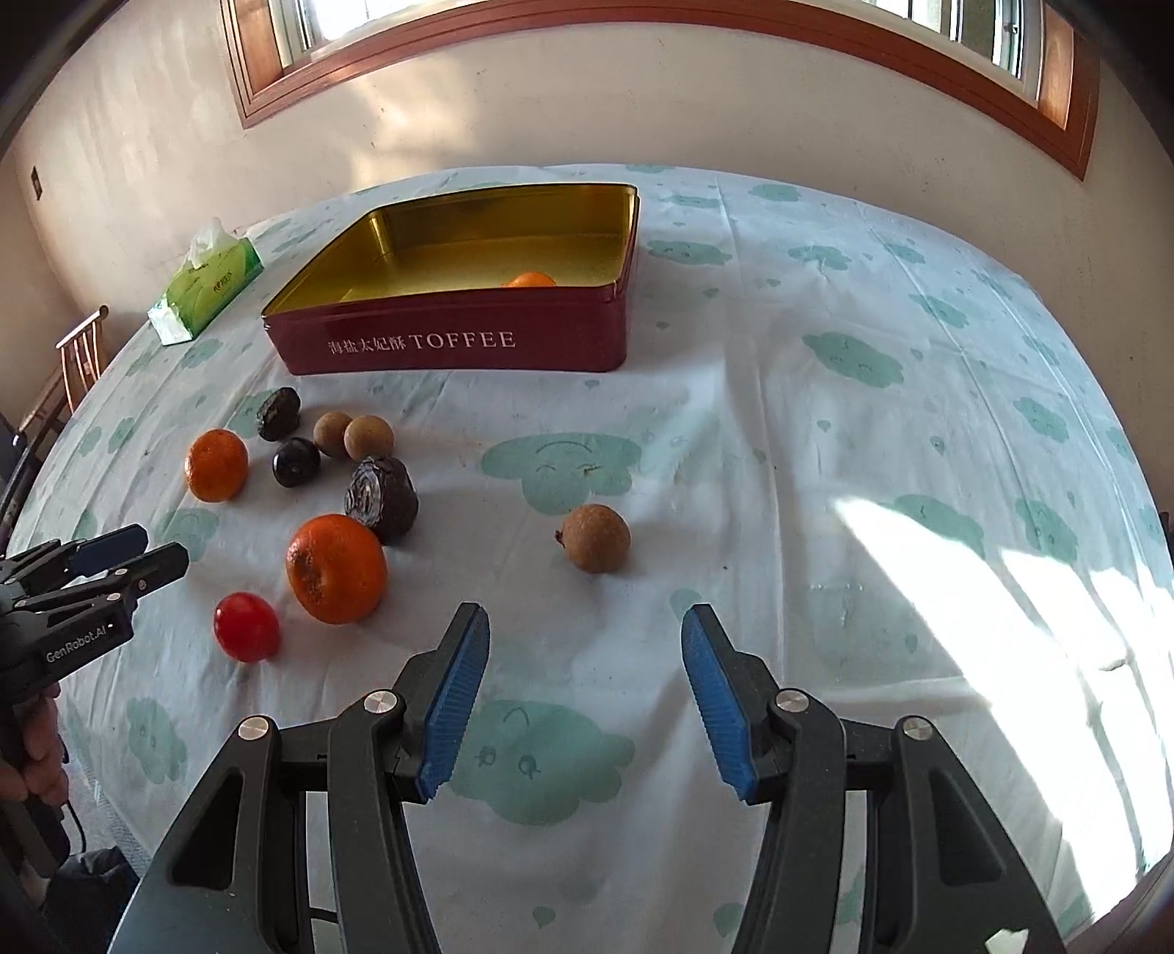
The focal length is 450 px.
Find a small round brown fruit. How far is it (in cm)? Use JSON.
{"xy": [593, 534], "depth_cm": 15.6}
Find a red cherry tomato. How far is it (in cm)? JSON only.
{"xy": [246, 627], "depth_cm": 13.8}
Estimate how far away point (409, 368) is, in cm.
24.4
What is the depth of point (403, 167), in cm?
59.8
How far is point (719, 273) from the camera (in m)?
0.288
